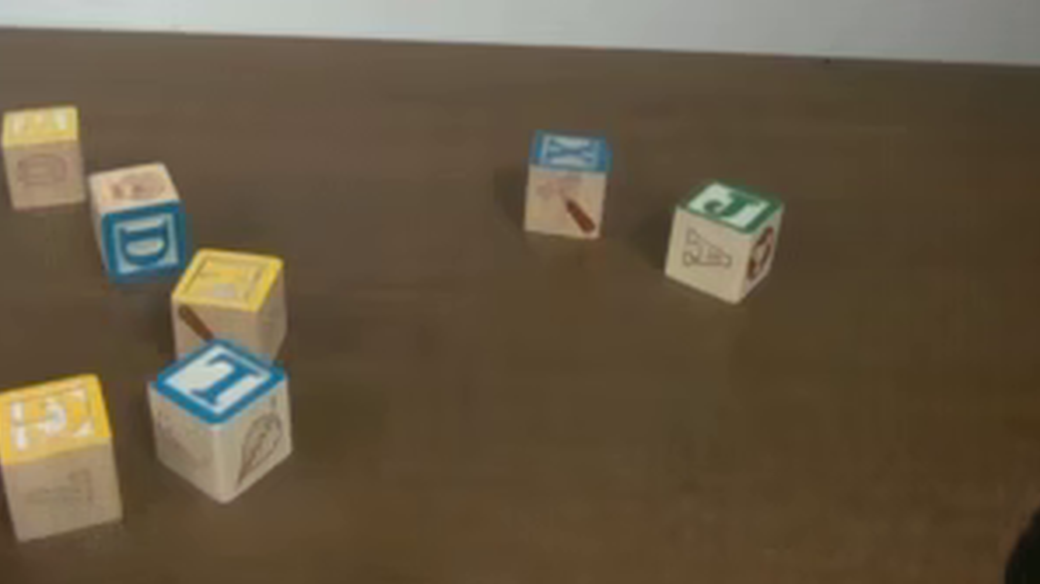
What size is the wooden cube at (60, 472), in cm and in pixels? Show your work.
Physical size ≈ 4.2 cm
Endpoints: (42, 387), (73, 531)
Apparent size = √((73 - 42)² + (531 - 387)²) = 147 px
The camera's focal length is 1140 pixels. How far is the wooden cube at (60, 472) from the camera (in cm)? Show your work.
Depth = focal length · physical size / apparent size = 1140 · 4.2 / 147 = 32.6 cm
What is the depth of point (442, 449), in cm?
35.7
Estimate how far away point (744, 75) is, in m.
0.611
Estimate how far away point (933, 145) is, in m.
0.544
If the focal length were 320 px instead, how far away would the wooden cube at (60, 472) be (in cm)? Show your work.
Depth = focal length · physical size / apparent size = 320 · 4.2 / 147 = 9.1 cm
